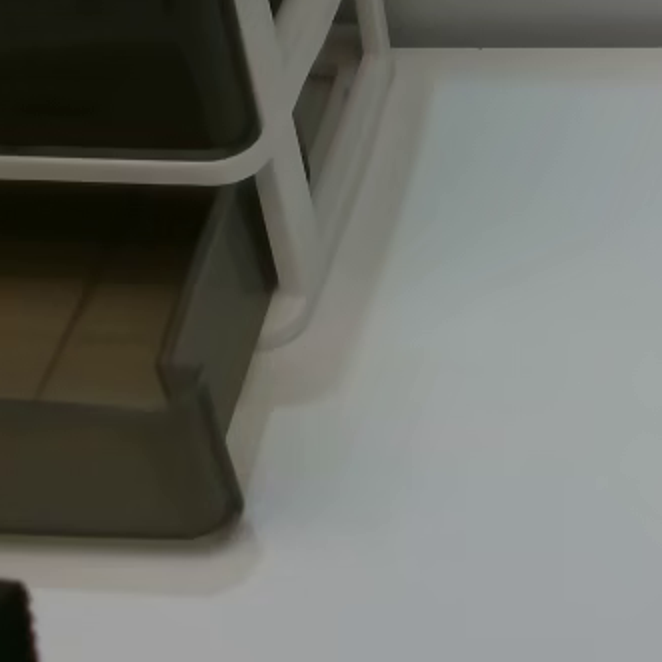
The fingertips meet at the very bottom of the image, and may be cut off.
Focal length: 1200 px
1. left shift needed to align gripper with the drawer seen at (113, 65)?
yes
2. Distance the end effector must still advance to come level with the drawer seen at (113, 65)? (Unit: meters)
0.35 m from the fingertips.
